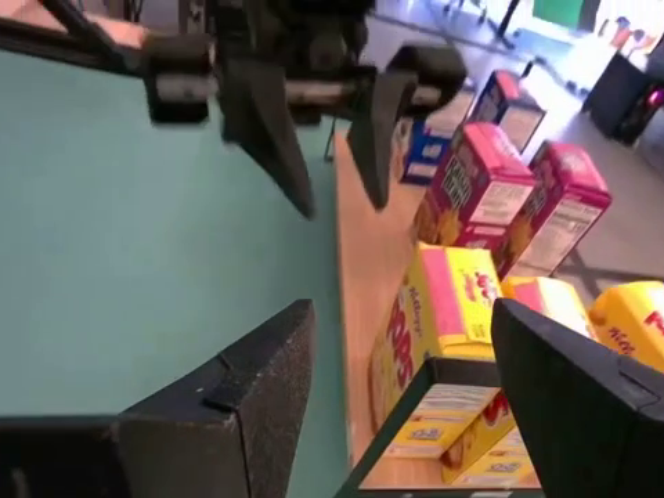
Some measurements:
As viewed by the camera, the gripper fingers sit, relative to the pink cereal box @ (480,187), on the left.
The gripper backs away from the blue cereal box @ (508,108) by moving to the left.
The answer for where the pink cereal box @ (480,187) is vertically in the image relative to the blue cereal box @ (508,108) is down.
